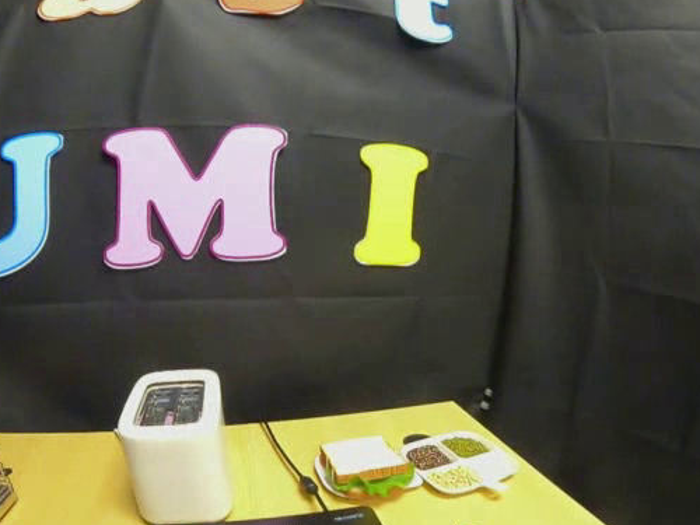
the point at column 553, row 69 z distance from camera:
101.2 centimeters.
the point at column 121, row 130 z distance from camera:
77.9 centimeters.
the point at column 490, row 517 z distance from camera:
46.9 centimeters.
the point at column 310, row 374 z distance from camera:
95.7 centimeters.
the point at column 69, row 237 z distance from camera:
75.8 centimeters.
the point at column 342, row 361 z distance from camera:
98.3 centimeters.
